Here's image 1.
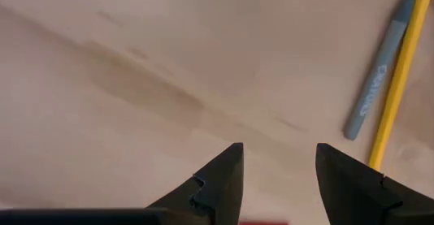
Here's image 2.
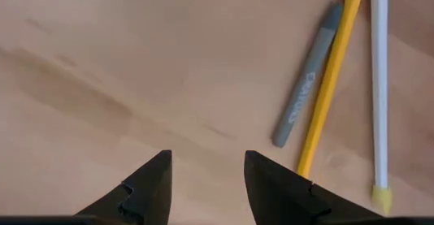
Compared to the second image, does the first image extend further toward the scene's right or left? Left
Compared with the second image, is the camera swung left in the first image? Yes
